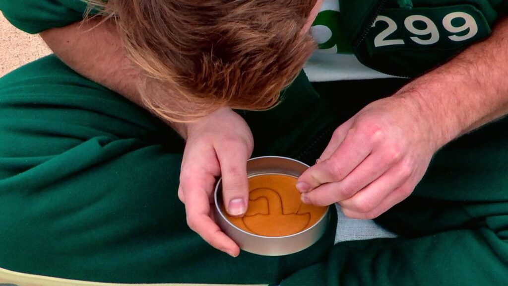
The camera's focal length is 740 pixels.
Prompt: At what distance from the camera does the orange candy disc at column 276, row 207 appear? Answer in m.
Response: It's roughly 0.648 m from the lens.

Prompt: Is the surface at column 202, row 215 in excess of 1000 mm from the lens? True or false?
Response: false

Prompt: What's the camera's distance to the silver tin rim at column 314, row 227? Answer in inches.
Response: About 23.4 in.

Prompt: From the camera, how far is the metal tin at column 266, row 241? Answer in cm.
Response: I'd say 58.2 cm.

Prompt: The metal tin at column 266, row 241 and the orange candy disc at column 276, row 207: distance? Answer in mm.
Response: About 70 mm, straight-line.

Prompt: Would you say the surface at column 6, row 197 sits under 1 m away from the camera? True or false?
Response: true

